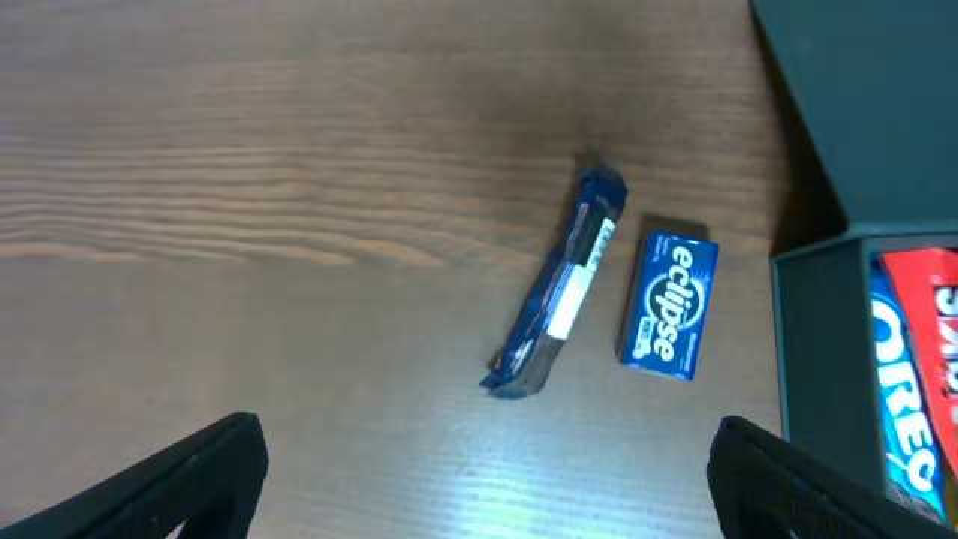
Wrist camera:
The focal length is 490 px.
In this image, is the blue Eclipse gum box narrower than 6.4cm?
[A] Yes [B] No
[A] Yes
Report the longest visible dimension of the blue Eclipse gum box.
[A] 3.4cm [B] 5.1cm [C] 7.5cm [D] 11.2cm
[C] 7.5cm
